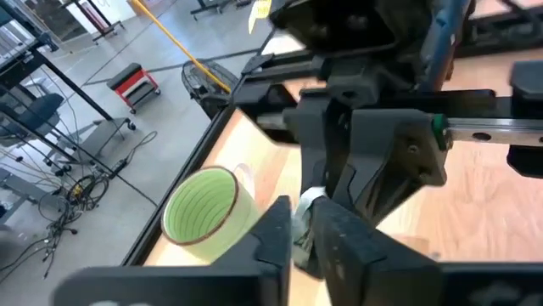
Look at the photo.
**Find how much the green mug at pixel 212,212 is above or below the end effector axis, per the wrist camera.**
Down 0.121 metres

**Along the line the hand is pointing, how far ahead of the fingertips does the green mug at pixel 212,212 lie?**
About 0.189 metres

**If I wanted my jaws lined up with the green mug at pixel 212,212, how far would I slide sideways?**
Left 0.084 metres

